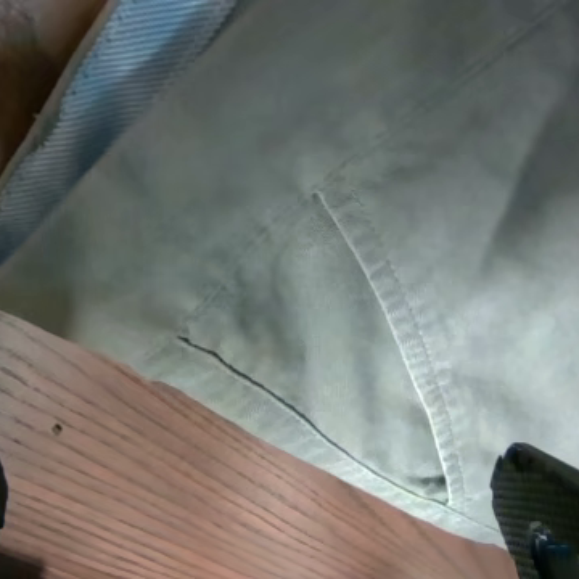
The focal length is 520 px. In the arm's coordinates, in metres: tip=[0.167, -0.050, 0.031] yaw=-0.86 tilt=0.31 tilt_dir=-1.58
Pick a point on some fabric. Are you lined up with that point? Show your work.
Fabric: at (404, 240)
Going straight down, the gripper lands at: (213, 351)
Offset right in the image ≈ 0.050 m
Offset up in the image ≈ 0.018 m
Image right, in the arm's axes = (cos(yaw), sin(yaw)) = (cos(-0.86), sin(-0.86)) = (0.652, -0.758)
Image up, in the arm's axes = (-sin(yaw), cos(yaw)) = (0.758, 0.652)
Move = offset right · image right + offset up · image up = 0.050 · (0.652, -0.758) + 0.018 · (0.758, 0.652) = (0.046, -0.026) m
Goal = tip + move = (0.167, -0.050) + (0.046, -0.026) = (0.213, -0.076) m
Distance to move = √(0.046² + (-0.026)²) = 0.053 m
Lined up (within 0.02 m)? 0.053 ≥ 0.02, so no
